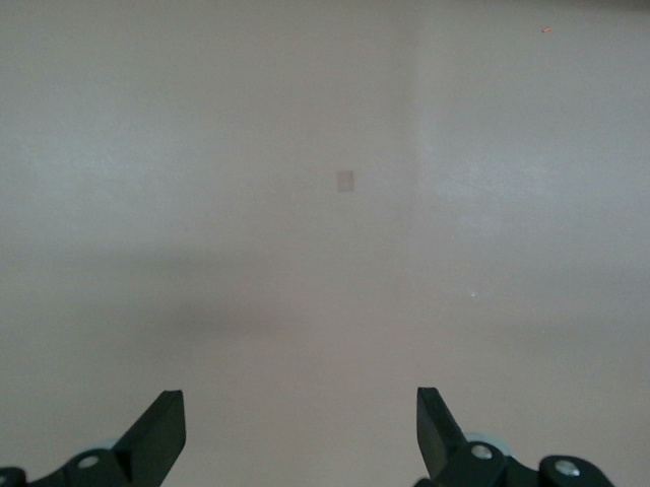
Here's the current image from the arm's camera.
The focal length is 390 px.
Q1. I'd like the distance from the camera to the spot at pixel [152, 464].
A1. 12.5 cm

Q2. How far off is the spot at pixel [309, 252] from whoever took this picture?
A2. 56.7 cm

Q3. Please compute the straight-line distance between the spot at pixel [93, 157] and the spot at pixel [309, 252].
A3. 33.5 cm

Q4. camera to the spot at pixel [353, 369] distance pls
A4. 58.2 cm

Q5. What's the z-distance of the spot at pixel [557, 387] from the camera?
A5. 58.3 cm

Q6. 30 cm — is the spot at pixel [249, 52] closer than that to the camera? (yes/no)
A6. no

